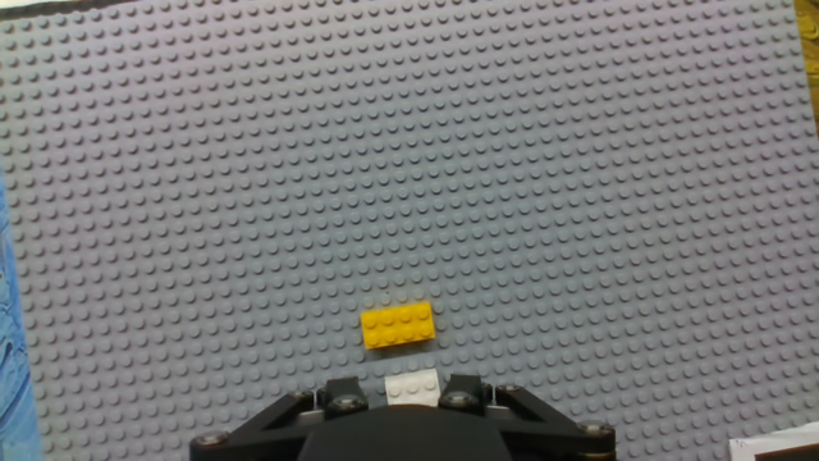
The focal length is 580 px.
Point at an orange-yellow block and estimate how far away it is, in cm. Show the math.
Location: (397, 325)
Edge pixels: (363, 331), (432, 319)
Apparent span = sqrt((432 - 363)^2 + (331 - 319)^2) = 70 px
Physical span: about 3.1 cm
Distance from the camera = focal length * physical span / apparent span = 580 * 3.1 / 70 = 25.7 cm
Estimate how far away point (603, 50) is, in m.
0.279
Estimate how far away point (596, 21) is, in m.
0.280
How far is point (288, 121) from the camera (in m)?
0.270
